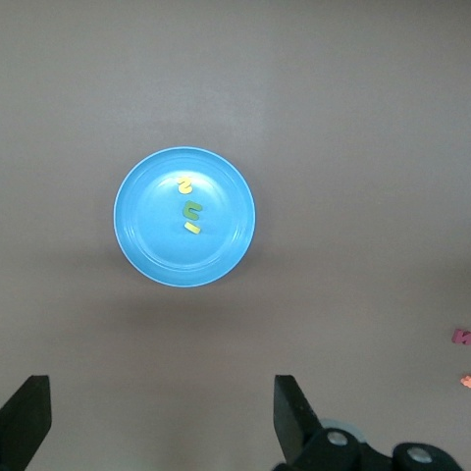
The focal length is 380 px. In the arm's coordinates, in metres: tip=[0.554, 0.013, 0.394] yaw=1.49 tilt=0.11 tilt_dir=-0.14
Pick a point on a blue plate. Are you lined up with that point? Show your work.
Blue plate: at (183, 203)
Where the gripper would land: (181, 229)
Error right in the image ≈ 0.002 m
Error up in the image ≈ 0.037 m
Image right, in the arm's axes = (cos(yaw), sin(yaw)) = (cos(1.49), sin(1.49)) = (0.081, 0.997)
Image up, in the arm's axes = (-sin(yaw), cos(yaw)) = (-0.997, 0.081)
Move = error right × image right + error up × image up = 0.002 × (0.081, 0.997) + 0.037 × (-0.997, 0.081) = (-0.037, 0.005) m
New position = tip + move = (0.554, 0.013) + (-0.037, 0.005) = (0.517, 0.018) m
Distance to move = √((-0.037)² + 0.005²) = 0.037 m
Lined up (within 0.02 m)? 0.037 ≥ 0.02, so no
